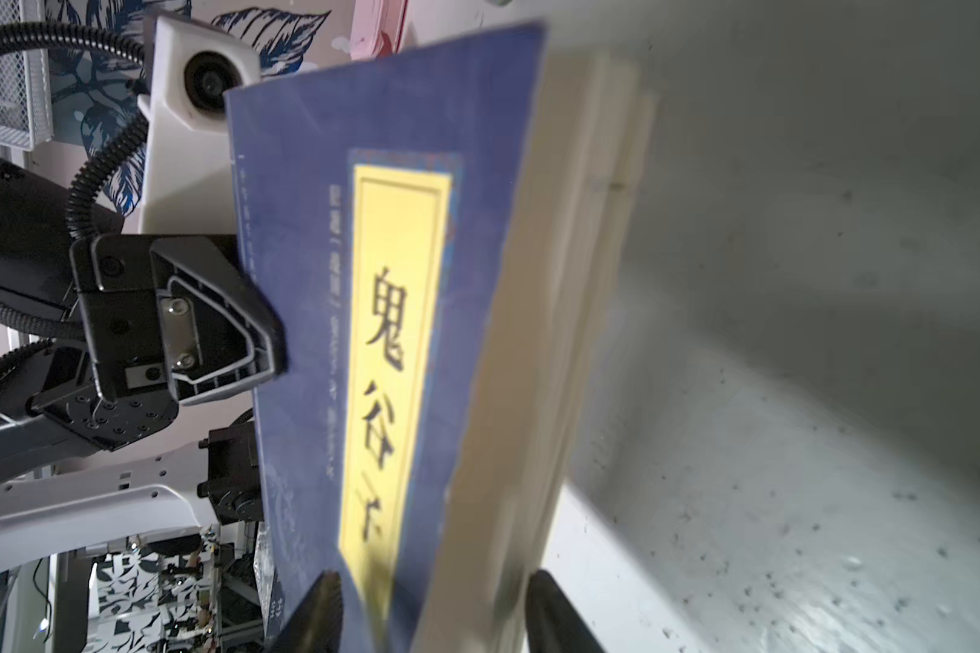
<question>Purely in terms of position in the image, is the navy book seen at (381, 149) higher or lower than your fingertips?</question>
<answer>higher</answer>
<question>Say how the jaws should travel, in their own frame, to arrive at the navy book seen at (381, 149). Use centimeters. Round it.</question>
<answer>1 to the left / 9 up / 2 forward</answer>
